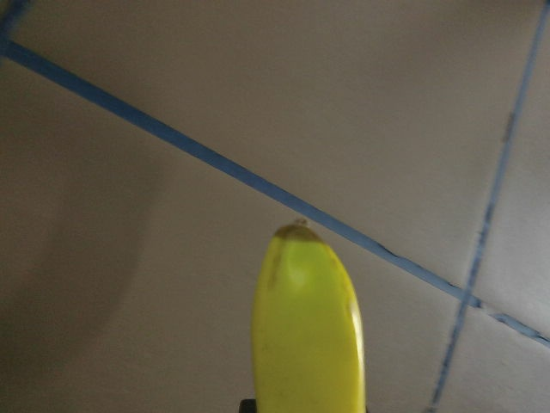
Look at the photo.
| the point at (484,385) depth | 44 centimetres |
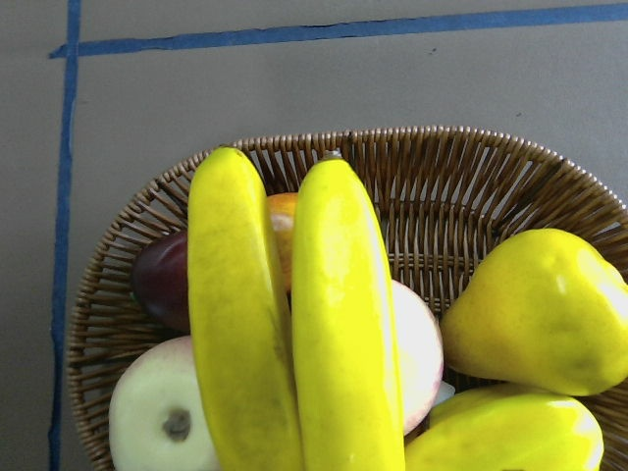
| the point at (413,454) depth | 20 centimetres |
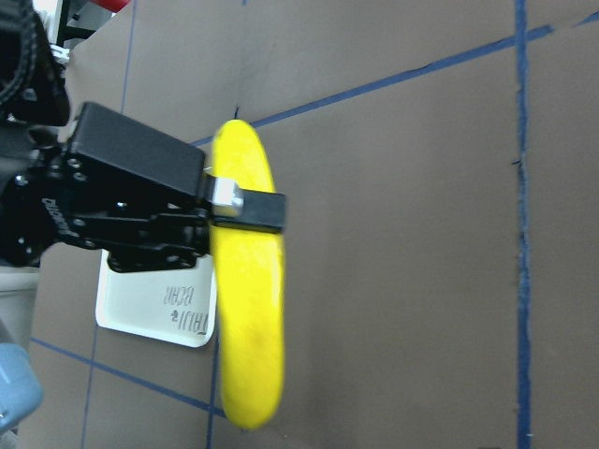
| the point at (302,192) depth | 54 centimetres |
